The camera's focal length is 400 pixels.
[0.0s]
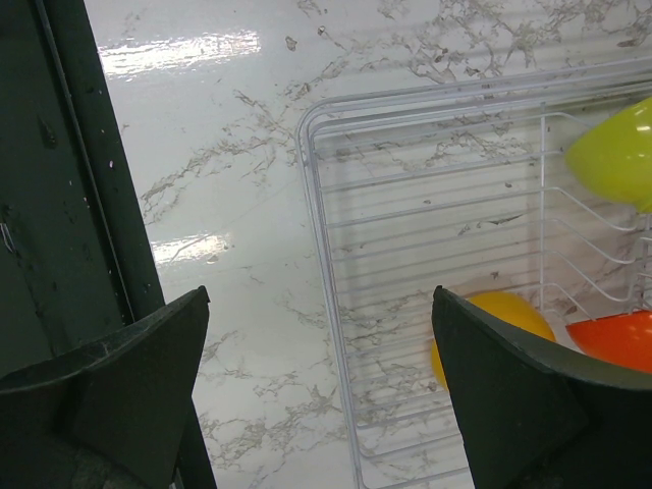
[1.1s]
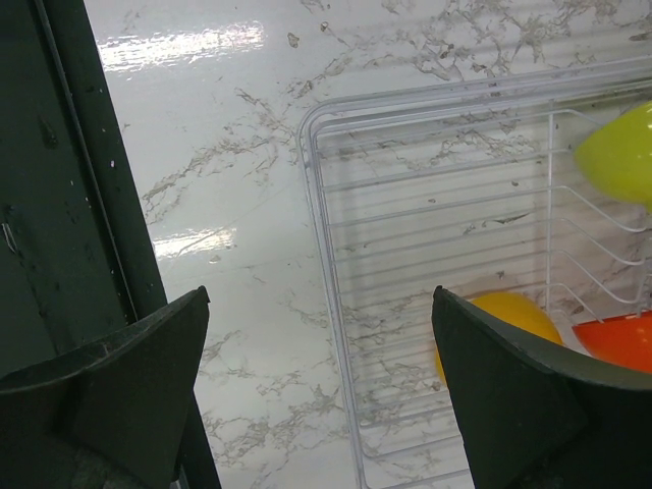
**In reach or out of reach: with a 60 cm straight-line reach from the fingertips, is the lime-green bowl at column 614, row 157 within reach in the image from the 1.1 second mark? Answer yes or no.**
yes

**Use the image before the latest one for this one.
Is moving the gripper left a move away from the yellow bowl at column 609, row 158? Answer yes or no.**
yes

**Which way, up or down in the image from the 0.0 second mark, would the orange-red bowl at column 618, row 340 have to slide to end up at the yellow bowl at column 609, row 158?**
up

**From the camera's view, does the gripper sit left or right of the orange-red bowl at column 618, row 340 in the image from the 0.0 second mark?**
left

